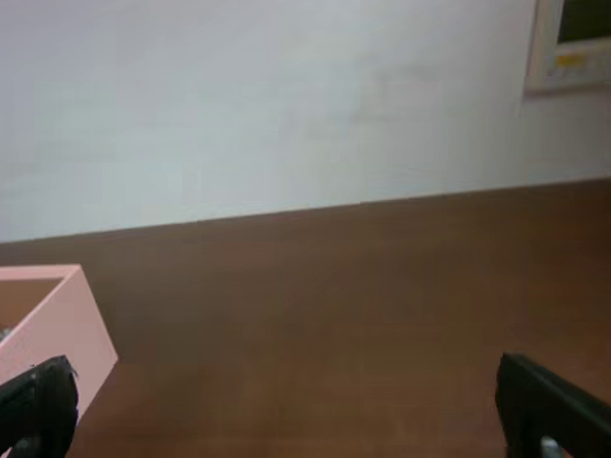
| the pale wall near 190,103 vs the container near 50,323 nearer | container |
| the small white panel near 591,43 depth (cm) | 55 |
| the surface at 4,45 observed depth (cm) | 49 |
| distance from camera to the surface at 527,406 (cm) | 9 |
